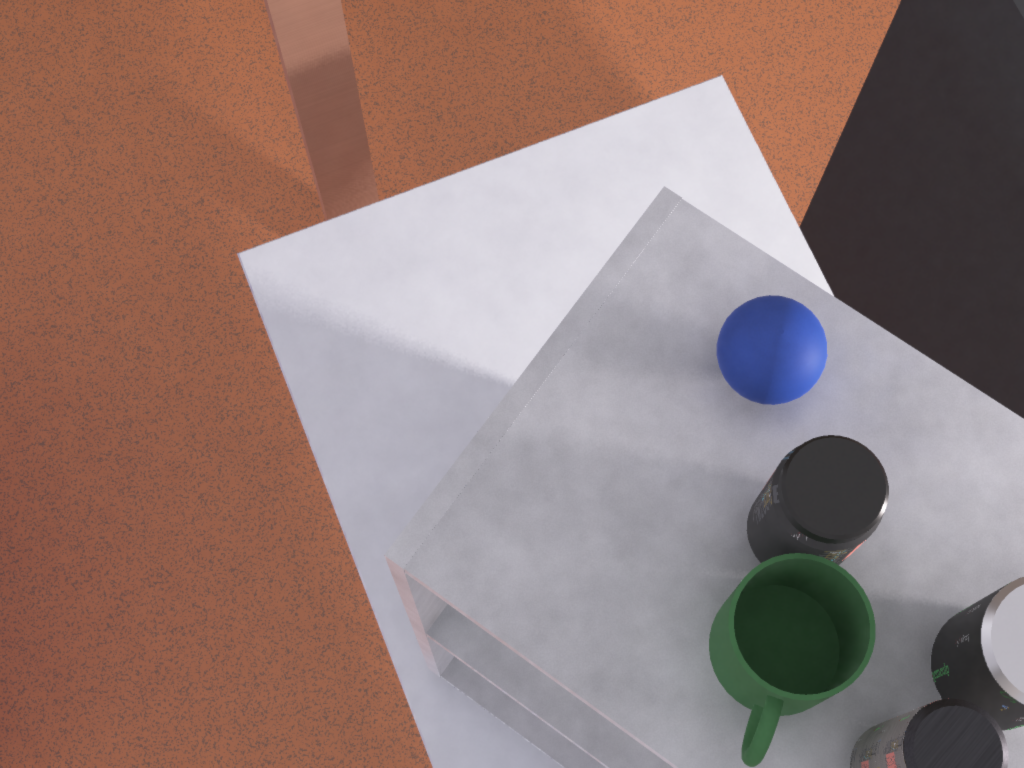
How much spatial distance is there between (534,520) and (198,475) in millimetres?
1523

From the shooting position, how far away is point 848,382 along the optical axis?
3.157 feet

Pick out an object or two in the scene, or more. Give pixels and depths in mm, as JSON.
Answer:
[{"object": "jar", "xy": [819, 501], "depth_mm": 819}, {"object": "ball", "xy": [772, 350], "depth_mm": 900}]

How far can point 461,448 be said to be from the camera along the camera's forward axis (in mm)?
1509

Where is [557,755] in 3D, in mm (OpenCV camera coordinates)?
(42, 344, 1402)

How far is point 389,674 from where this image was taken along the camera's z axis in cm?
227.6

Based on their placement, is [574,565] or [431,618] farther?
[431,618]

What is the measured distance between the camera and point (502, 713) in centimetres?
141.3

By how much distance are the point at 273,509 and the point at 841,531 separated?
1639 millimetres

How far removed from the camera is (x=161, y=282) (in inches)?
97.26

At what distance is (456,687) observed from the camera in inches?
55.94

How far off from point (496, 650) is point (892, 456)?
1.219 ft

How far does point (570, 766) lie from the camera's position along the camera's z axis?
4.588 feet

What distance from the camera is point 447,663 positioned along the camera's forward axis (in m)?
1.415

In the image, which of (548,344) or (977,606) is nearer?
(977,606)

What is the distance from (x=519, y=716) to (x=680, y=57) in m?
1.499

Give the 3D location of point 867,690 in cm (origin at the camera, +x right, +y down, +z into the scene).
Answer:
(21.2, 18.3, 90.3)

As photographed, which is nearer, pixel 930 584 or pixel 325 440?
pixel 930 584
